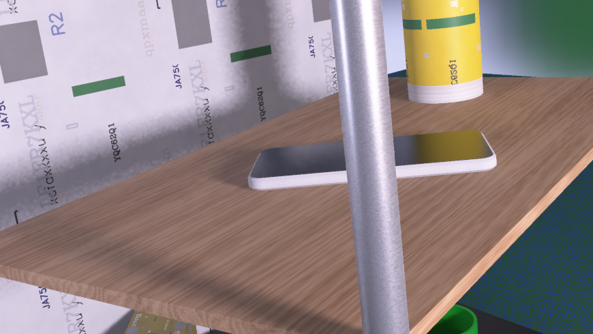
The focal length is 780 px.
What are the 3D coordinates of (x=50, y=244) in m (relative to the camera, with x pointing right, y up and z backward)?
(-0.136, -0.043, -0.431)

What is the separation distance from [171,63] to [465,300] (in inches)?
70.55

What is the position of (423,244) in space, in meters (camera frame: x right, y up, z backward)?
(0.060, -0.037, -0.369)

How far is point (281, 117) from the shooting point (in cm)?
68.2

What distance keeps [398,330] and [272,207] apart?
18.9 centimetres

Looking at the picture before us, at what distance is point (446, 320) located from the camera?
2.661 ft

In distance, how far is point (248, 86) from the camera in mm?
1010

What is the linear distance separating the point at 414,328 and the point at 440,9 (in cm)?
39.9

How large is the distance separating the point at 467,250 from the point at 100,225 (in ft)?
0.708

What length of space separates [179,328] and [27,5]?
0.388 metres

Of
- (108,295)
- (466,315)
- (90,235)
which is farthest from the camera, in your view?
(466,315)

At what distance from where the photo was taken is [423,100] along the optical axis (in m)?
0.668

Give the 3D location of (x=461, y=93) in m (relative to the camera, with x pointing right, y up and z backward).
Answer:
(0.140, 0.062, -0.658)

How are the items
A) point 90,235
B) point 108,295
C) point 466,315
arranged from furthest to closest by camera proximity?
point 466,315 → point 90,235 → point 108,295

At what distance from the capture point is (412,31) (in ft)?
2.157

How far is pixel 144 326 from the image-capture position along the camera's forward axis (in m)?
0.894

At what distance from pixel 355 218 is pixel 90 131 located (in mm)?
680

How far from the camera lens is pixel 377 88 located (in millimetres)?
244

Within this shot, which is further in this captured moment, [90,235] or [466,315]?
[466,315]

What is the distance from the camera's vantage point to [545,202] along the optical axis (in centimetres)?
41.5

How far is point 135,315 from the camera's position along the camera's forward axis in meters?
0.925
